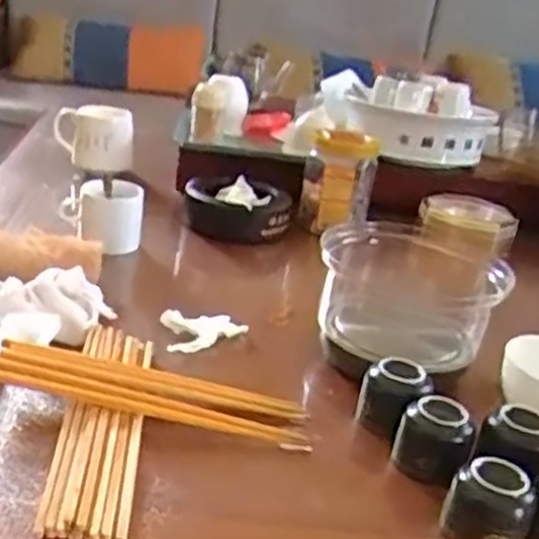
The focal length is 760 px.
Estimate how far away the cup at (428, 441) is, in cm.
56.1
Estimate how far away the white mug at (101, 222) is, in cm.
87.2
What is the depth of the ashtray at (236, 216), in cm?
99.6
